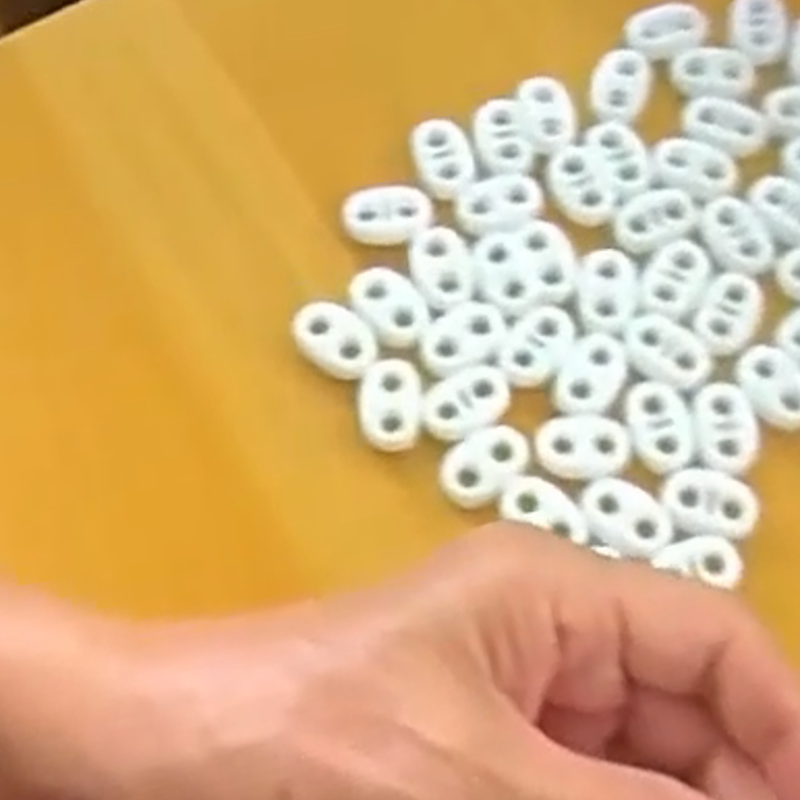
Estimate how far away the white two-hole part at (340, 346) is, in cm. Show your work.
Opposite edges: (299, 309), (368, 369)
Real size ≈ 2.3 cm
Size in the image = sqrt((368 - 299)^2 + (369 - 309)^2) = 91 px
Focal length ≈ 1320 px
Distance = focal length * real size / size in the image = 1320 * 2.3 / 91 = 33.4 cm
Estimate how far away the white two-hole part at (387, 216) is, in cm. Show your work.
Opposite edges: (340, 215), (433, 215)
Real size ≈ 2.4 cm
Size in the image = 433 - 340 = 93 px
Distance = focal length * real size / size in the image = 1320 * 2.4 / 93 = 34.1 cm
